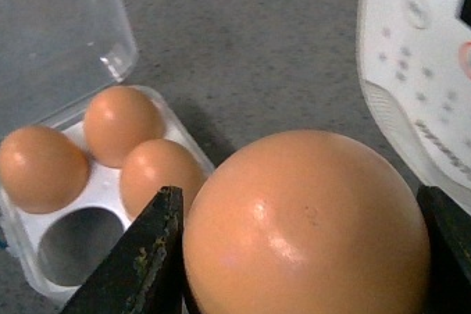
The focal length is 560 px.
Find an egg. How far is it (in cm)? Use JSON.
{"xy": [307, 245], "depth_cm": 7.8}
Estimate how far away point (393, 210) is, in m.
0.084
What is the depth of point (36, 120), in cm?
30.6
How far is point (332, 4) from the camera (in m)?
0.403
